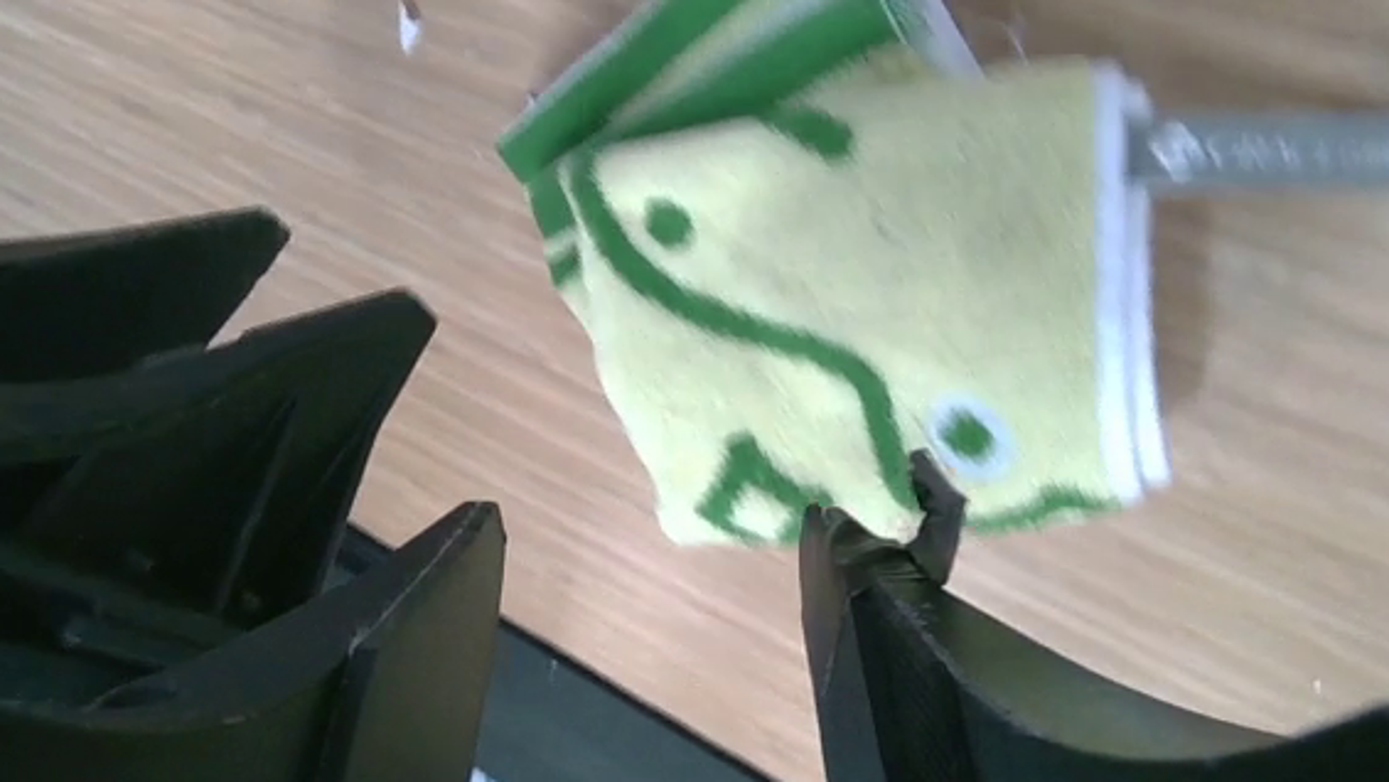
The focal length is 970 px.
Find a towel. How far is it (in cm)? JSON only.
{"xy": [844, 249], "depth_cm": 20.0}
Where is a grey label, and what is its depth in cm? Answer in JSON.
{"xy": [1188, 151], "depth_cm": 16.9}
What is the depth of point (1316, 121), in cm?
18.1
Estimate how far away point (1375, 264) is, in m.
0.19
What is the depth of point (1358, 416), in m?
0.20
